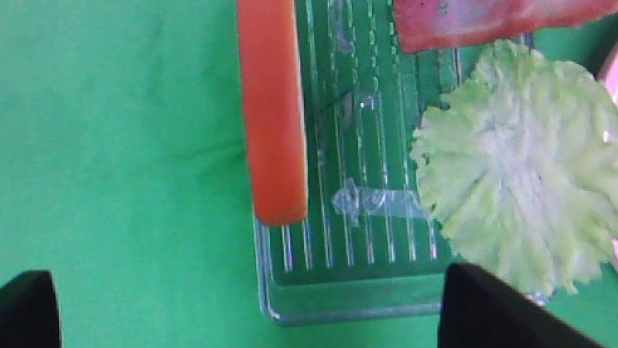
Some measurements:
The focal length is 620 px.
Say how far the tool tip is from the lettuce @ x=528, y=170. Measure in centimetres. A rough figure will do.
21cm.
